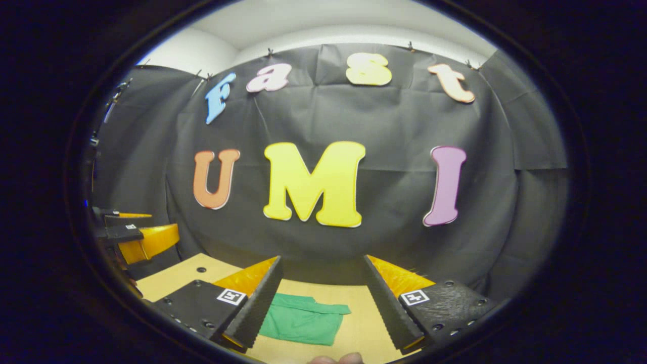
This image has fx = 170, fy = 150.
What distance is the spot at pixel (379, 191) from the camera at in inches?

19.6 in.

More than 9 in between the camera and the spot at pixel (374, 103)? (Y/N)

Y.

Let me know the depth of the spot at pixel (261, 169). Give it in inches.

22.6 in.

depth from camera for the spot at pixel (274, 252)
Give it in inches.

21.8 in.

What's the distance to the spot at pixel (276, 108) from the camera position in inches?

22.7 in.

